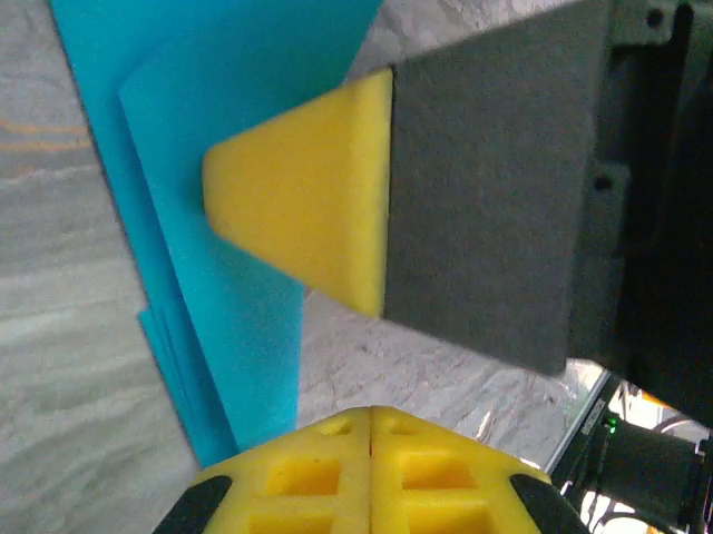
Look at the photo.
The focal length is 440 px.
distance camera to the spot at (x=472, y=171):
6.1 cm
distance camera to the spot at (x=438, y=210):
6.3 cm
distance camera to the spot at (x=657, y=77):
7.2 cm
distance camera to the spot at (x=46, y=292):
7.6 cm
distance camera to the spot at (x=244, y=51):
9.6 cm
